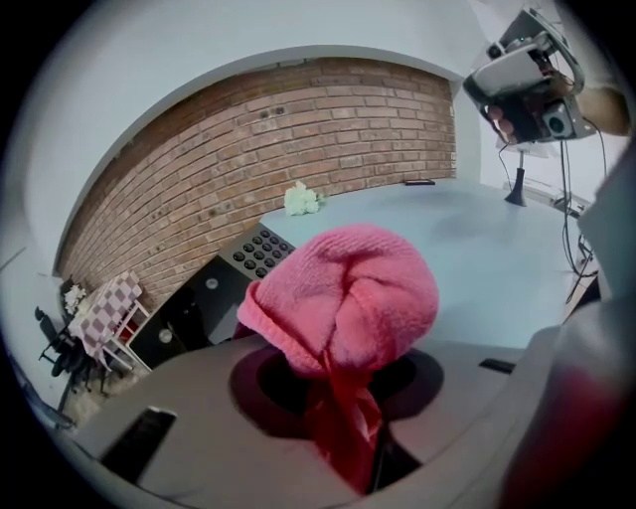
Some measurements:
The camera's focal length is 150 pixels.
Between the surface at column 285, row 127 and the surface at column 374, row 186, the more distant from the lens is the surface at column 374, row 186.
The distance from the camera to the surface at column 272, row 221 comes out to 54.3 cm.
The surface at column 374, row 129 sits 59.9 cm from the camera.
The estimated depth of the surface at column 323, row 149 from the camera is 61.3 cm.
